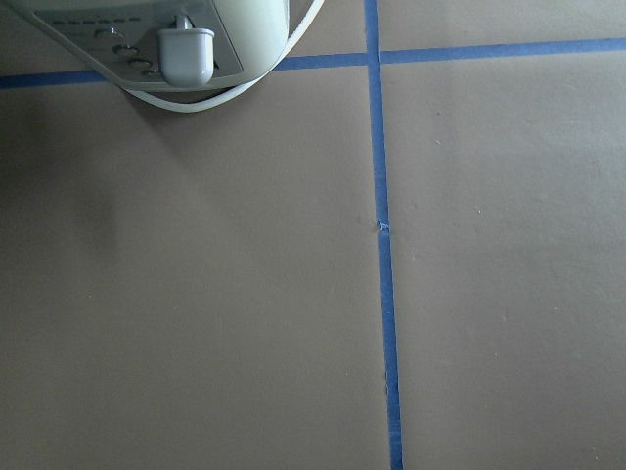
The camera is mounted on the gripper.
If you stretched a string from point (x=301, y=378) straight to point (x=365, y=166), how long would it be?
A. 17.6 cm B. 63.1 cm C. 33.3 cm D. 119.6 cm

A

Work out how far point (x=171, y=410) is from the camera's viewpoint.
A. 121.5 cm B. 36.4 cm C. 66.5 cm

B

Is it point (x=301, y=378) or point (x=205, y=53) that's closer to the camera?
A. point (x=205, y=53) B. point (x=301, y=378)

A

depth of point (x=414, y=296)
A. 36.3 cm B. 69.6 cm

A

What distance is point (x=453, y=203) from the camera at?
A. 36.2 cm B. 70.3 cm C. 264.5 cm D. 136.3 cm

A

